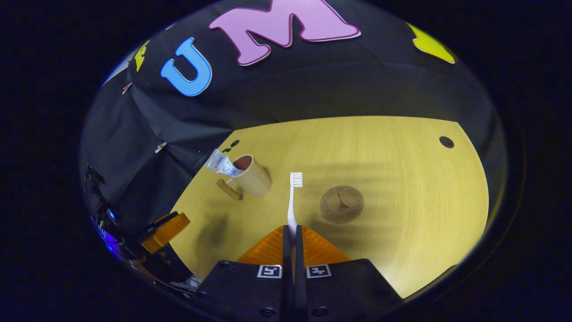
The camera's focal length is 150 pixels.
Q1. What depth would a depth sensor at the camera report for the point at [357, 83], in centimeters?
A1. ~30.2 cm

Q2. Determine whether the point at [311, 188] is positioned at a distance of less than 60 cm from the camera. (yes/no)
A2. Yes

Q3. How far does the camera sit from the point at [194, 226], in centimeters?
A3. ~37.6 cm

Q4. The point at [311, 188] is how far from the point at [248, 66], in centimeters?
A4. ~44.5 cm

